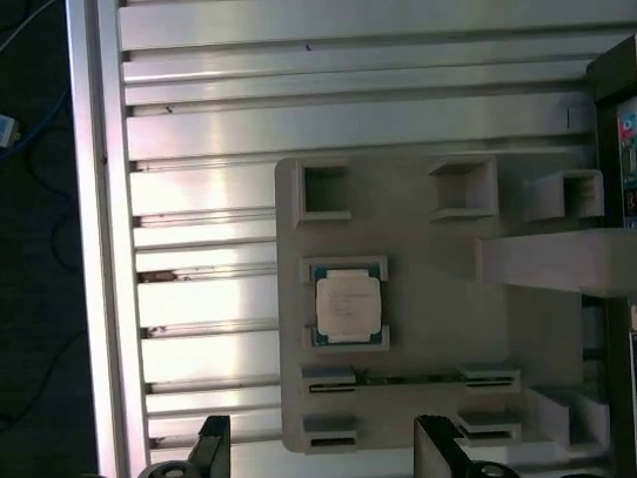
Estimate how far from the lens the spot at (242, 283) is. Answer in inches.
About 12.9 in from the camera.

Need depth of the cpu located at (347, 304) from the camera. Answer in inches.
Roughly 12.3 in from the viewpoint.

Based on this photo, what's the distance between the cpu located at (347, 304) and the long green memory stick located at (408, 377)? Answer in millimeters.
Roughly 69 mm in a straight line.

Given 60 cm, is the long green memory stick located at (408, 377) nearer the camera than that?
Yes

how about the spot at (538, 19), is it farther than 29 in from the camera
No

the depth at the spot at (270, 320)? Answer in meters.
0.328 m or so.

